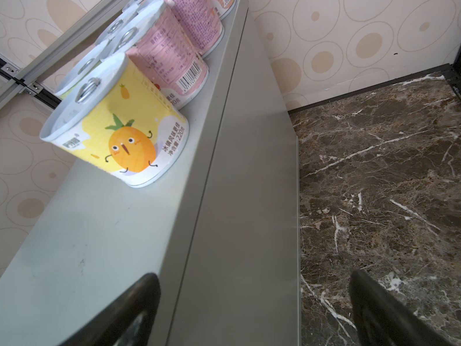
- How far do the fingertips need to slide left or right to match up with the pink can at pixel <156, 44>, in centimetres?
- left 7.7 cm
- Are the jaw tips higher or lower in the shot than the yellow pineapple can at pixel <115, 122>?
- lower
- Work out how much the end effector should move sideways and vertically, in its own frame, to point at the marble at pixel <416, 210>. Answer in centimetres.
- right 30.8 cm, then down 13.9 cm
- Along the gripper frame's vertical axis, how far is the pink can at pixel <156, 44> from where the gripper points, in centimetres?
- up 10.2 cm
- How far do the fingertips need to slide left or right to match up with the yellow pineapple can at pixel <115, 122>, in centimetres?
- left 8.3 cm
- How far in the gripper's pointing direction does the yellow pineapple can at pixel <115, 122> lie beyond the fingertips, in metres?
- 0.058 m
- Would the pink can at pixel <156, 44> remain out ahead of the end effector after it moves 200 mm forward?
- nope
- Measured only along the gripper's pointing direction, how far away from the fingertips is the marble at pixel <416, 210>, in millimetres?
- 231 mm
